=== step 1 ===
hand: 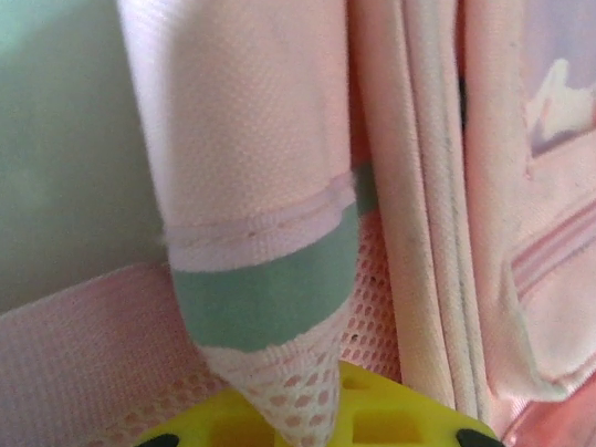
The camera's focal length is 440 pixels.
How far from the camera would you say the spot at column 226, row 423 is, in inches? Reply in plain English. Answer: Seen from the camera, the spot at column 226, row 423 lies at a depth of 2.7 inches.
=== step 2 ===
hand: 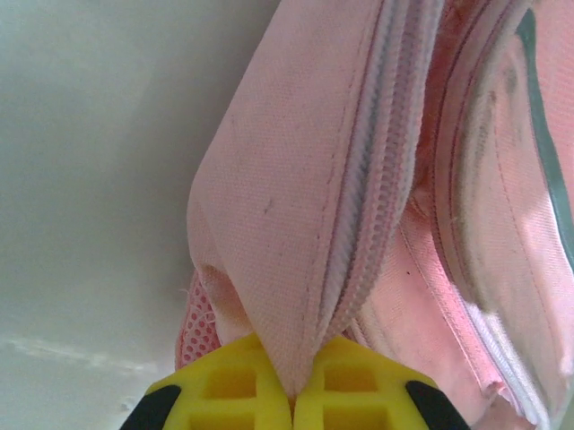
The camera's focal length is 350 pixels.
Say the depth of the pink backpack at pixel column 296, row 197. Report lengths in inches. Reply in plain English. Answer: The estimated depth of the pink backpack at pixel column 296, row 197 from the camera is 2.9 inches.
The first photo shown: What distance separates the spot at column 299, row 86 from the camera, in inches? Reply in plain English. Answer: The depth of the spot at column 299, row 86 is 2.4 inches.
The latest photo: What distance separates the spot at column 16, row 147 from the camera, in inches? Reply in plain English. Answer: The spot at column 16, row 147 lies at roughly 4.0 inches from the camera.
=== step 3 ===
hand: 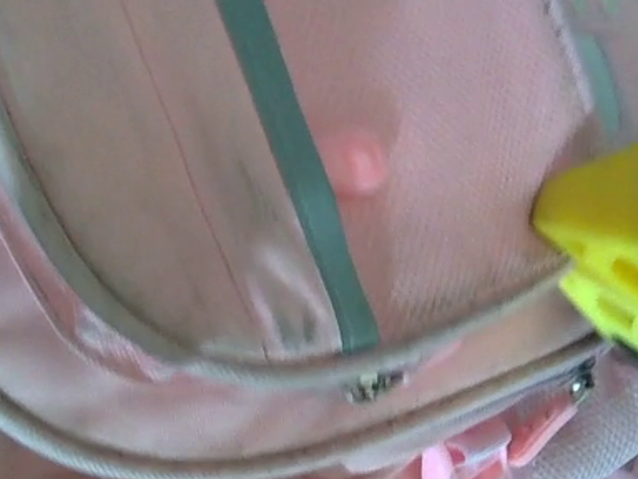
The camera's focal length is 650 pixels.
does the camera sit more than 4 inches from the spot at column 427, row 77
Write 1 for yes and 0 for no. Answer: 1
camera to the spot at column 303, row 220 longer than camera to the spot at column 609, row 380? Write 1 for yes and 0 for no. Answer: 0
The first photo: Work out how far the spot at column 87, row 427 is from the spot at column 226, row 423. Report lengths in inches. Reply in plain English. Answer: A straight line from the spot at column 87, row 427 to the spot at column 226, row 423 would be 1.2 inches long.
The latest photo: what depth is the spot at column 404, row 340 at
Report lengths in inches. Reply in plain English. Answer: The distance between the camera and the spot at column 404, row 340 comes out to 5.8 inches.
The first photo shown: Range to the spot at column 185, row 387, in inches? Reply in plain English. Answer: Along the camera's viewing axis, the spot at column 185, row 387 is 3.5 inches out.
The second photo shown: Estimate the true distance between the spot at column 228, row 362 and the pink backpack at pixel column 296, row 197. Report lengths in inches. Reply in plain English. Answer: The spot at column 228, row 362 and the pink backpack at pixel column 296, row 197 are 1.4 inches apart.
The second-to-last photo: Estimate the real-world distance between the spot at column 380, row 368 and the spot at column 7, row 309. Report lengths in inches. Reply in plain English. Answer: Measured point to point, the spot at column 380, row 368 and the spot at column 7, row 309 are 4.5 inches apart.
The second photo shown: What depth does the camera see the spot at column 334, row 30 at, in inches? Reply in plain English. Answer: The distance between the lens and the spot at column 334, row 30 is 3.0 inches.
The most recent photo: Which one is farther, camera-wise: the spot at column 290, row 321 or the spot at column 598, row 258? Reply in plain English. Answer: Depth comparison of the spot at column 290, row 321 and the spot at column 598, row 258: the farther is the spot at column 598, row 258.
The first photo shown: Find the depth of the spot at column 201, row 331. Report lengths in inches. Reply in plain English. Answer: The camera depth at the spot at column 201, row 331 is 2.4 inches.
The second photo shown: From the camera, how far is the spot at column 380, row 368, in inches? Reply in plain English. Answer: The spot at column 380, row 368 sits 2.7 inches from the camera.
